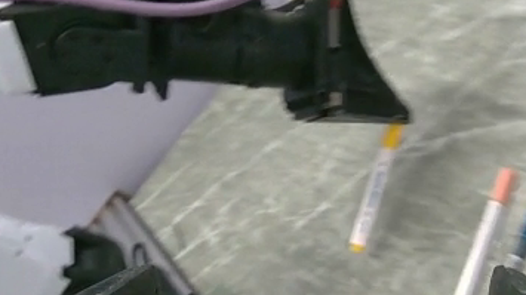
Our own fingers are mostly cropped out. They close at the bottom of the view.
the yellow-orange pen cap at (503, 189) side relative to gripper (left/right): Right.
